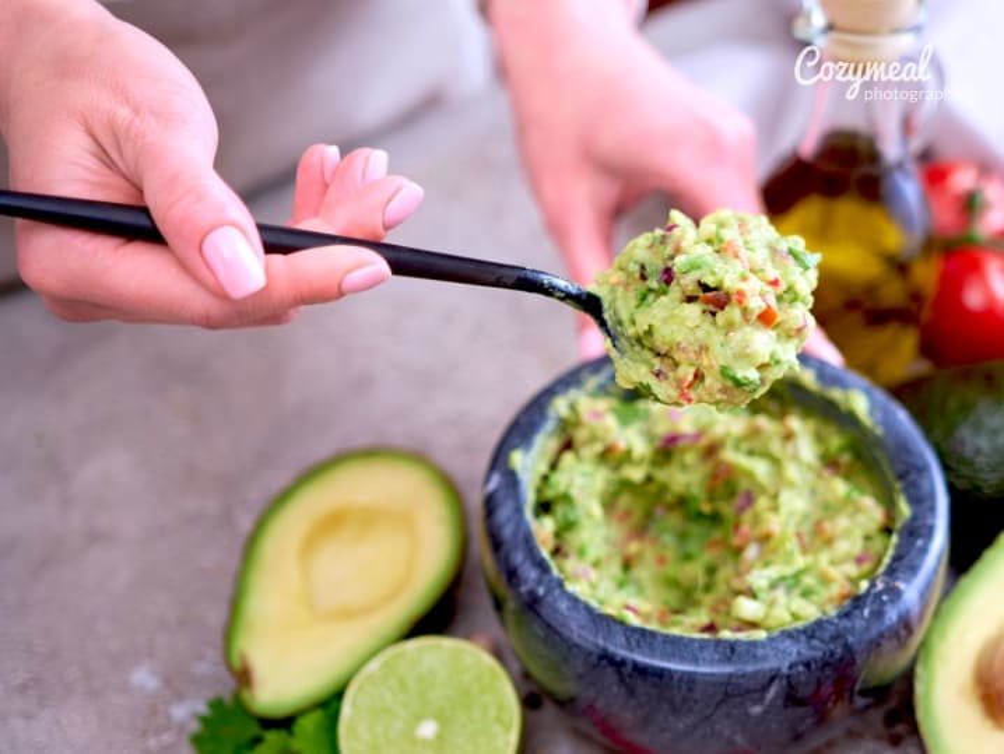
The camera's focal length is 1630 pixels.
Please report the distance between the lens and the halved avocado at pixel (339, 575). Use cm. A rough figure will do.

51 cm

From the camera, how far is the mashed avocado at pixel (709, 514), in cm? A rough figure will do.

49 cm

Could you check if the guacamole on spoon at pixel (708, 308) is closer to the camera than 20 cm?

no

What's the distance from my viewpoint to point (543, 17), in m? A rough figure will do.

0.59 m

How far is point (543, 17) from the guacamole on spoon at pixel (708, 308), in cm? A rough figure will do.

21 cm

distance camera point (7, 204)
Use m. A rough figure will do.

0.38 m

